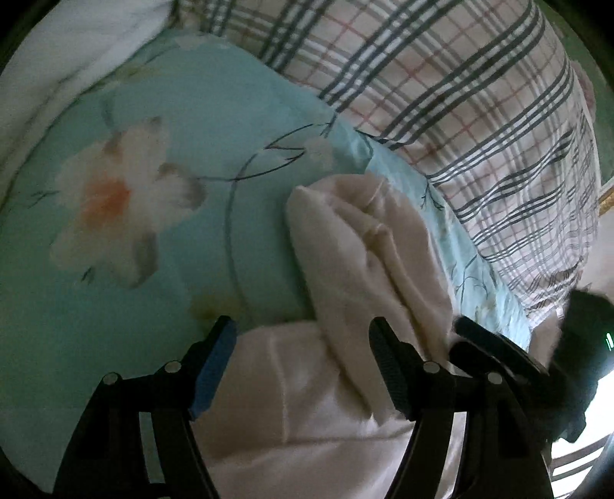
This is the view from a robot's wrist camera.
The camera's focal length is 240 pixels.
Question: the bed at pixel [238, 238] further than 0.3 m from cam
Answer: No

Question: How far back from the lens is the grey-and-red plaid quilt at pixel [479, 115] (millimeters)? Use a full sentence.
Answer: From the viewpoint of this photo, the grey-and-red plaid quilt at pixel [479, 115] is 163 mm away.

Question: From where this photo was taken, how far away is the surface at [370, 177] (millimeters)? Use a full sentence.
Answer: From the viewpoint of this photo, the surface at [370, 177] is 187 mm away.

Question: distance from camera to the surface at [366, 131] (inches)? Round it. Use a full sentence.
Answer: The camera is separated from the surface at [366, 131] by 9 in.

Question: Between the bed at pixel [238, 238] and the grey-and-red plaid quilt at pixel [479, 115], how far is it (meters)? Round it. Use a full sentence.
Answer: The vector from the grey-and-red plaid quilt at pixel [479, 115] to the bed at pixel [238, 238] has a length of 0.27 m.

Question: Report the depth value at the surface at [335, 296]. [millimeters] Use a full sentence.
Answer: The range from the camera to the surface at [335, 296] is 151 mm.

